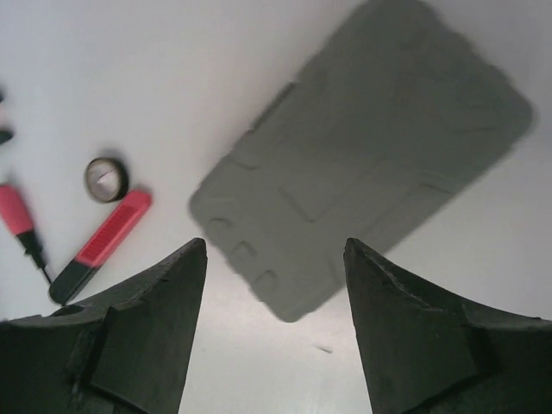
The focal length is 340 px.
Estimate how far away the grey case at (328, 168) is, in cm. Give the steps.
Physical size ≈ 19.3 cm
Endpoints: (226, 257), (470, 47)
Size in pixels = √((470 - 226)² + (257 - 47)²) = 322 px
Depth = focal length · physical size / size in pixels = 340 · 19.3 / 322 = 20.4 cm
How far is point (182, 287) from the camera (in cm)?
11.0
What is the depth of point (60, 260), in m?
0.35
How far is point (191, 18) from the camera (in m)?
0.28
